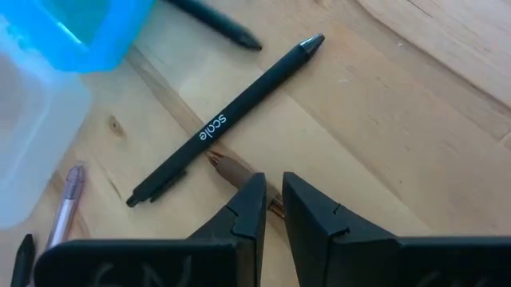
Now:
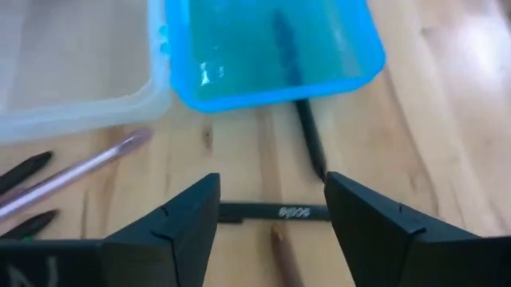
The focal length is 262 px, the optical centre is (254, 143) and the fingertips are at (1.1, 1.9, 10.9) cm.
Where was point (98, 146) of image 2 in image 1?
[54, 203]
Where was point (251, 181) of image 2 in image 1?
[174, 133]
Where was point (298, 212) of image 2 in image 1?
[218, 123]
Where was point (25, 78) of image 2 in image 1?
out of view
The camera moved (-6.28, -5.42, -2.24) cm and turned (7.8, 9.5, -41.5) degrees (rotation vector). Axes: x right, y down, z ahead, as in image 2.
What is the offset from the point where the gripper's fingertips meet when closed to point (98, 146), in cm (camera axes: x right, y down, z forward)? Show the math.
Match in image 1: (54, 203)
Lens distortion: small
Without the rotation = (54, 203) rotated by (-7.8, -9.5, 41.5) degrees = (-23, 59)
Parallax in x = -23 - 98 = -121 px
Pixels from centre = -23 - 254 = -277 px
Depth = (focal length * move right - pixels from centre * move ahead) / parallax = (262 * (-6.28) - (-277) * (-2.24)) / (-121) = (-1645.36 - 620.48) / (-121) = -2265.84 / (-121) = 18.7 cm
Right of the camera = (x - centre x) * depth / focal length = (98 - 254) * 18.7 / 262 = -11.1 cm
Down from the camera = (y - centre y) * depth / focal length = (146 - 143) * 18.7 / 262 = 0.2 cm
Offset = (right, down, depth) - fingertips = (-11.1, 0.2, 18.7) - (1.1, 1.9, 10.9) = (-12.2, -1.7, 7.8) cm
Is that point where the fingertips would close? no
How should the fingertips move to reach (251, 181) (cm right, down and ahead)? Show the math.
Match in image 1: (174, 133)
Lens distortion: small
Without the rotation = (174, 133) rotated by (-7.8, -9.5, 41.5) degrees = (145, 97)
Parallax in x = 145 - 251 = -106 px
Pixels from centre = 145 - 254 = -109 px
Depth = (focal length * move right - pixels from centre * move ahead) / parallax = (262 * (-6.28) - (-109) * (-2.24)) / (-106) = (-1645.36 - 244.16) / (-106) = -1889.52 / (-106) = 17.8 cm
Right of the camera = (x - centre x) * depth / focal length = (251 - 254) * 17.8 / 262 = -0.2 cm
Down from the camera = (y - centre y) * depth / focal length = (181 - 143) * 17.8 / 262 = 2.6 cm
Offset = (right, down, depth) - fingertips = (-0.2, 2.6, 17.8) - (1.1, 1.9, 10.9) = (-1.3, 0.7, 6.9) cm
Is that point where the fingertips would close? no
